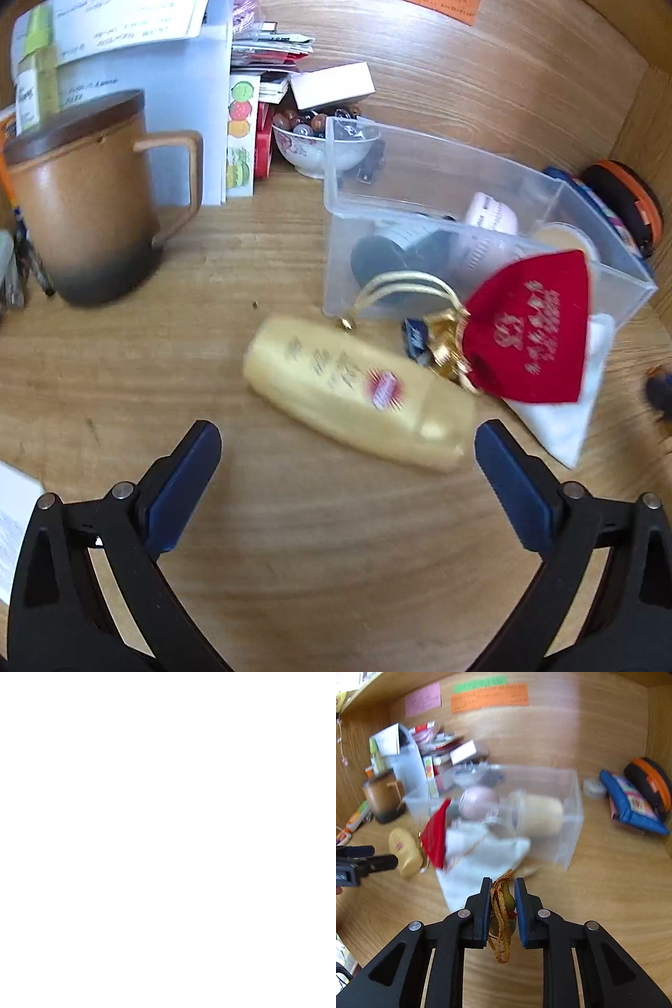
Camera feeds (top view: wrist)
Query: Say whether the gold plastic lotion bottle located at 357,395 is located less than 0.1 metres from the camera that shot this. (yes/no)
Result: No.
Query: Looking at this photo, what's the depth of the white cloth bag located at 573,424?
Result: Approx. 0.143 metres.
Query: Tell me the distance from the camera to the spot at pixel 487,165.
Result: Approx. 0.242 metres.
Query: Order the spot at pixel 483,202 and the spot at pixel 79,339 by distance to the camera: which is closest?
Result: The spot at pixel 79,339.
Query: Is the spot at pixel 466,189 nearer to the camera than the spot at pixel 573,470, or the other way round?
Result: The spot at pixel 573,470.
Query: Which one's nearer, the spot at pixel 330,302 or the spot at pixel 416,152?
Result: The spot at pixel 330,302.
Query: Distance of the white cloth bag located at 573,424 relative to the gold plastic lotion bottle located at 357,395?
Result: Approx. 0.135 metres.
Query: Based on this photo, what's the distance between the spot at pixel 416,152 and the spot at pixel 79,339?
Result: Approx. 0.293 metres.
